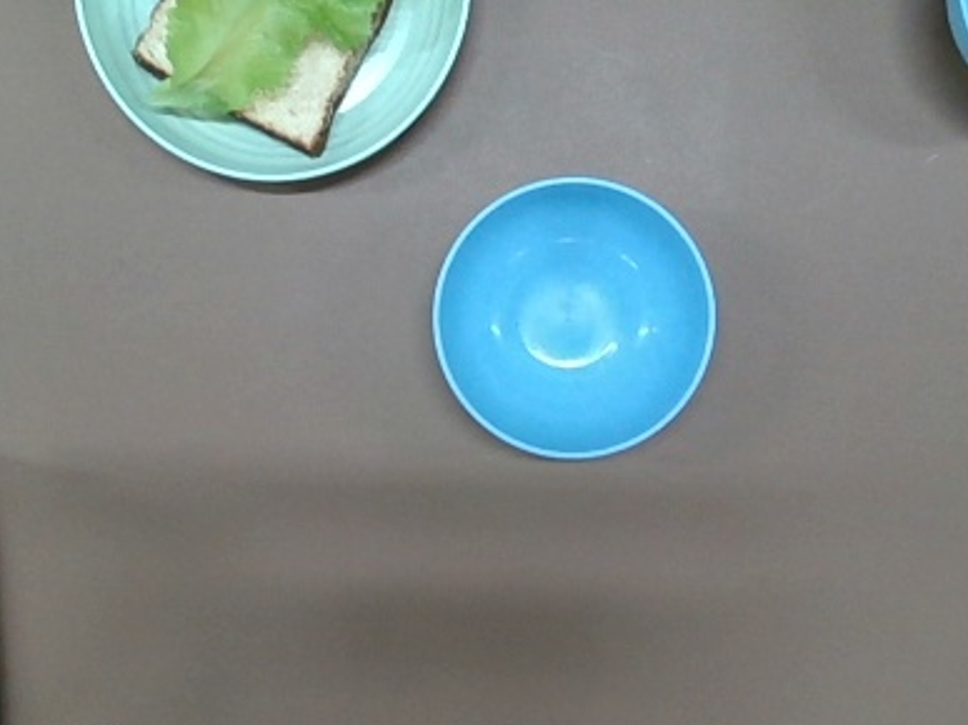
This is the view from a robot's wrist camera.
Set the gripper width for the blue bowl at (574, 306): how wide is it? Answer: Around 136 millimeters
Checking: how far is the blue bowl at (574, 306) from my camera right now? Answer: Around 508 millimeters
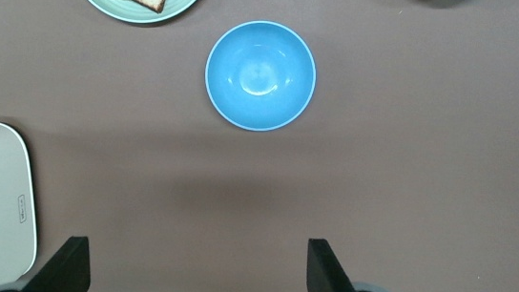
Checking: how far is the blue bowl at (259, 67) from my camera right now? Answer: Around 496 millimeters
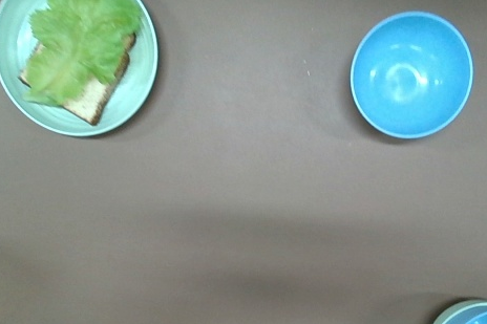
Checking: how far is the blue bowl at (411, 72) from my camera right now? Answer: Around 491 millimeters
